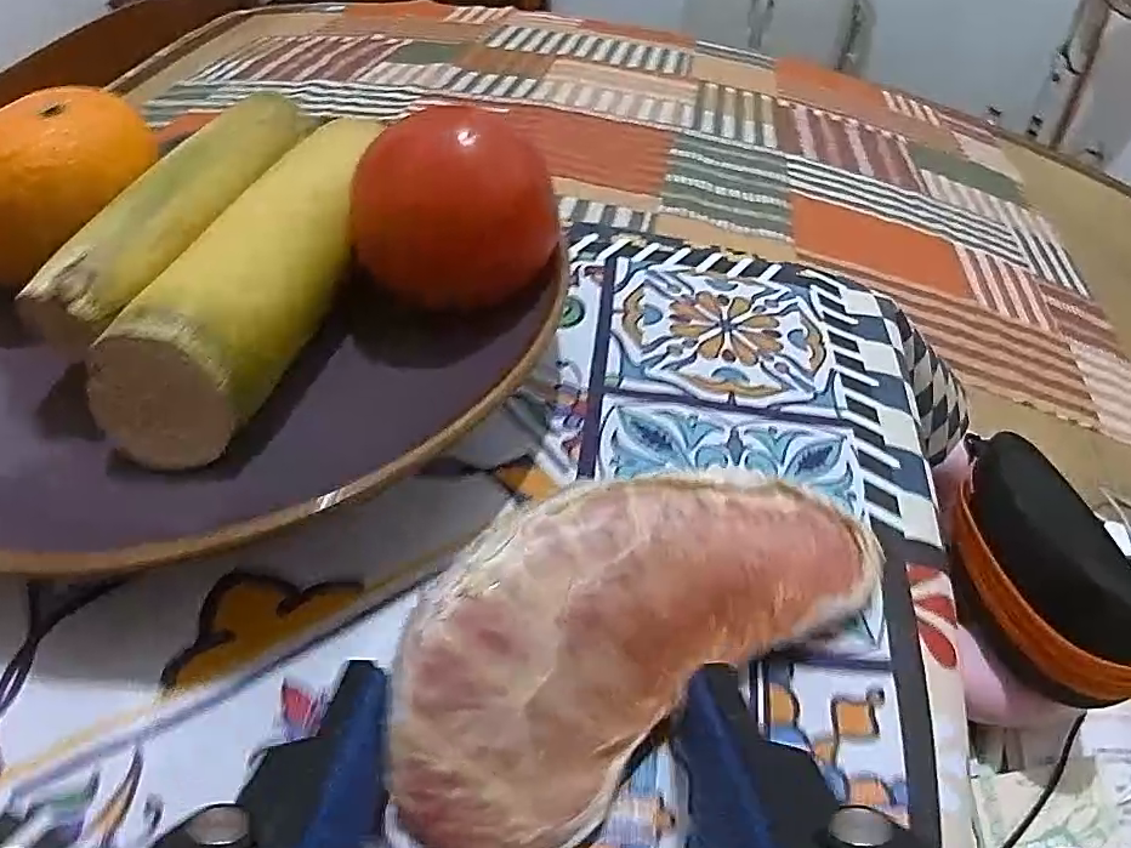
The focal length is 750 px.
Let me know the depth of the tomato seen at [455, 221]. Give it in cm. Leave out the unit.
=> 15.0
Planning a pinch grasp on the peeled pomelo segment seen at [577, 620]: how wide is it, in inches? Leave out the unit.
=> 1.7
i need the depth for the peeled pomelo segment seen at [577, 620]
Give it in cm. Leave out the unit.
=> 11.6
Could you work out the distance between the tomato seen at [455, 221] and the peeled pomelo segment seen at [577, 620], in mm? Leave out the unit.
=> 88
